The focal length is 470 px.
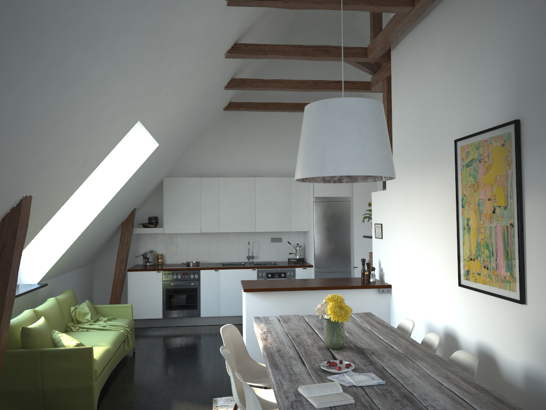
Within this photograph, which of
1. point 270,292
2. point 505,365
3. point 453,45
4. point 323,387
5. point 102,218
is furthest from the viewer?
point 102,218

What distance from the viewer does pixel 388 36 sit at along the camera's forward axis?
4.72m

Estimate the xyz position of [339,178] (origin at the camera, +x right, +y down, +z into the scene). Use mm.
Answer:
(512, -202, 3618)

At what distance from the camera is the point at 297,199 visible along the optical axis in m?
7.92

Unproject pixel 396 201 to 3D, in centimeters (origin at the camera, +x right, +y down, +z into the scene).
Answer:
(136, -4, 518)

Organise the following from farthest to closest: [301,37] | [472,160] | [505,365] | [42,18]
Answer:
[301,37] → [472,160] → [505,365] → [42,18]

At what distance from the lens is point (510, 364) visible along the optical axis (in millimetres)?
3172

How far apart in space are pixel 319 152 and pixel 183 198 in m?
5.01

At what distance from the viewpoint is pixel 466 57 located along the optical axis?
12.2ft

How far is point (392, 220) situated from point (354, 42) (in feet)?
12.7

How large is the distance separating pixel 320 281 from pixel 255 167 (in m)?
3.15

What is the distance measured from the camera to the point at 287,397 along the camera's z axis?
94.5 inches

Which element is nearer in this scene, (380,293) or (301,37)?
(380,293)

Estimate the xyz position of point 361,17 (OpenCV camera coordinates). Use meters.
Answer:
(1.34, -2.84, 7.17)

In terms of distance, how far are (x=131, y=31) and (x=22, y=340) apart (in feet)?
9.18

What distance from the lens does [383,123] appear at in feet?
10.2

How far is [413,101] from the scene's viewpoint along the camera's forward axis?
4724mm

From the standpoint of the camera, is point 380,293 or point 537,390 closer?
point 537,390

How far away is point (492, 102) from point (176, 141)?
425 centimetres

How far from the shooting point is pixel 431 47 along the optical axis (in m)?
4.31

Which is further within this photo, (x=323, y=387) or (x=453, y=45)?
(x=453, y=45)

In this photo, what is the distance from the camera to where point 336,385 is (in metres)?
2.46

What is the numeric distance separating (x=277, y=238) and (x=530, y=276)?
18.3 ft
